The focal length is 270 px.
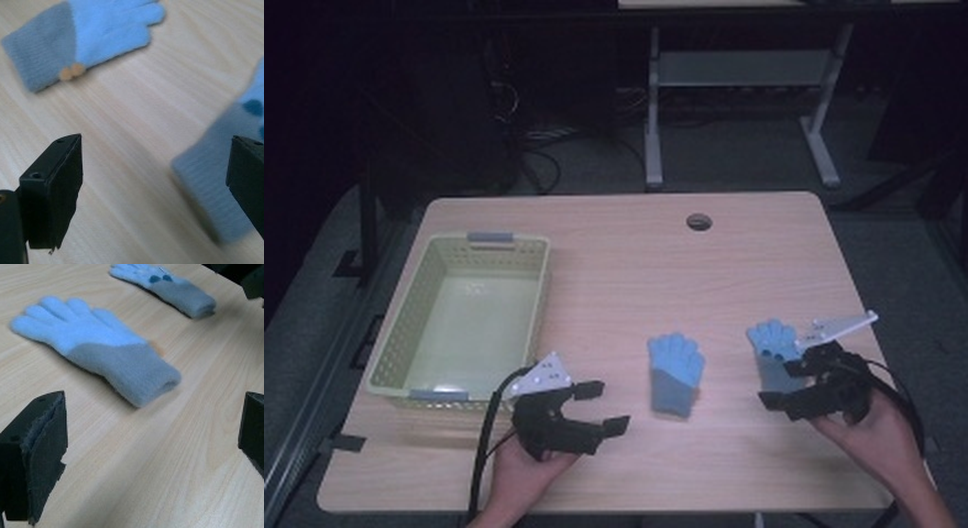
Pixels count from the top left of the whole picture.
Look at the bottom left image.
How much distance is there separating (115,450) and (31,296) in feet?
0.545

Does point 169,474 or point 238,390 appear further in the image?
point 238,390

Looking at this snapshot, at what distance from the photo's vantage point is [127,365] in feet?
0.609

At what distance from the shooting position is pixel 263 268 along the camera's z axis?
0.220 m

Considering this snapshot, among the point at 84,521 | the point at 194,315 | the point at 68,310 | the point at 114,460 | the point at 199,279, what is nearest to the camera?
the point at 84,521

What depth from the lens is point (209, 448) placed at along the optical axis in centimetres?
18.4

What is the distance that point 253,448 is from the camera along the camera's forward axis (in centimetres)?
9.3

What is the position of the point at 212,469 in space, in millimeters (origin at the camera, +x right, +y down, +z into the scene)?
(52, 47, 173)

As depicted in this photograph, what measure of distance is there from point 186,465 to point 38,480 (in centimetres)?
11.5

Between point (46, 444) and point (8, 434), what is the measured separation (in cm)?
1.3

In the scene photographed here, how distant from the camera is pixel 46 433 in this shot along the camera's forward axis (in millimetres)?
77

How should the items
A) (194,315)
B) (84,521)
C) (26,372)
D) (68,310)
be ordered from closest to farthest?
(84,521), (26,372), (68,310), (194,315)

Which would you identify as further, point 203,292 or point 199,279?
point 199,279

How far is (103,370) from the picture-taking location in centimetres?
18.1

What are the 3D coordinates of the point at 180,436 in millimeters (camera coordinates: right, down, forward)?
(33, 27, 184)

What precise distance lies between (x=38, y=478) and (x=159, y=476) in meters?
0.098

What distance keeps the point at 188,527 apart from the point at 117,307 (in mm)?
209

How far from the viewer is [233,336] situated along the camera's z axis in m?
0.306

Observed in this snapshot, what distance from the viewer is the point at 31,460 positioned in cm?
6.8

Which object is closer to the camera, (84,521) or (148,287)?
(84,521)

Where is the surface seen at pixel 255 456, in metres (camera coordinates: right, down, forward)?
(0.043, 0.021, 0.093)

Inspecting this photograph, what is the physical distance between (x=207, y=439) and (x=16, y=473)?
148mm

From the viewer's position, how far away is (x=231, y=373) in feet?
0.833
